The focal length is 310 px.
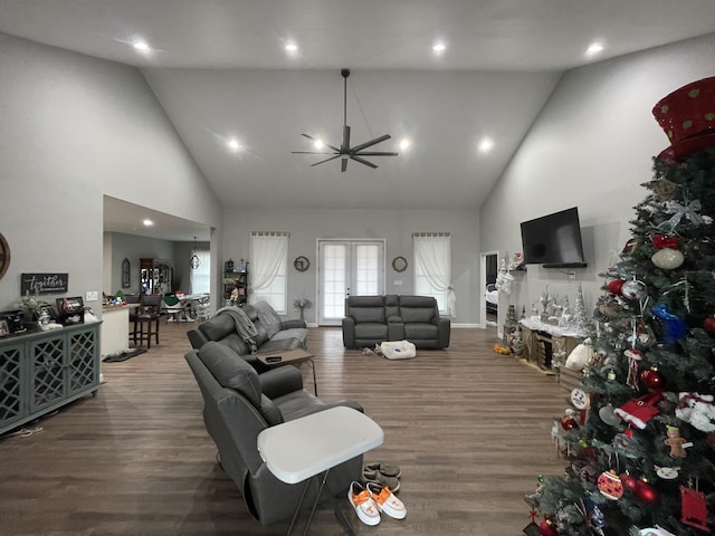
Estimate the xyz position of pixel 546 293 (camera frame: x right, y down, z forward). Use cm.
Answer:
(298, 40, 483)

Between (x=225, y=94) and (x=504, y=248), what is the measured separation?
19.3 feet

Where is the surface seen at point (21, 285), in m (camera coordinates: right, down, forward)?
(-3.26, 0.17, 2.98)

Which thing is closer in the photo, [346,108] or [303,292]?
[346,108]

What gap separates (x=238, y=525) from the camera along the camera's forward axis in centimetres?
174

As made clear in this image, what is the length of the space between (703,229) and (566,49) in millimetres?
3408

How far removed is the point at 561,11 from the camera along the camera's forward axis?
2.69 m

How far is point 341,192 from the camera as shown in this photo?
7211mm

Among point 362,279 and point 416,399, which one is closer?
point 416,399

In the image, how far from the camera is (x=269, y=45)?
3.26 metres

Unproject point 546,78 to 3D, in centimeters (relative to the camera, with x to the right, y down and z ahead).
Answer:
(284, -284, 460)

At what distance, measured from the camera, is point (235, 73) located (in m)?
4.50

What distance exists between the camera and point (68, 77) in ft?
11.0

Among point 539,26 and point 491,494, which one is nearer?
point 491,494

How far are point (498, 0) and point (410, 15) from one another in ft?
2.37

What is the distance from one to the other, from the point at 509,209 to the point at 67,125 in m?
6.86

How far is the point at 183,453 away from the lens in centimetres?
240

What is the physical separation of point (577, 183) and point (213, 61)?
5.01 meters

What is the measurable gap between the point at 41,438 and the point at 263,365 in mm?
1855

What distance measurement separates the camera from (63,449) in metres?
2.45

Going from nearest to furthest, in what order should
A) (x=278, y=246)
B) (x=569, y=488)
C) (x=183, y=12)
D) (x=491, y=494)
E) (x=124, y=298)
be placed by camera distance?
(x=569, y=488)
(x=491, y=494)
(x=183, y=12)
(x=124, y=298)
(x=278, y=246)

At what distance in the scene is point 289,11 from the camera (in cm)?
268

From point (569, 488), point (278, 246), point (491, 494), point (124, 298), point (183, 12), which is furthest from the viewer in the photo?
point (278, 246)
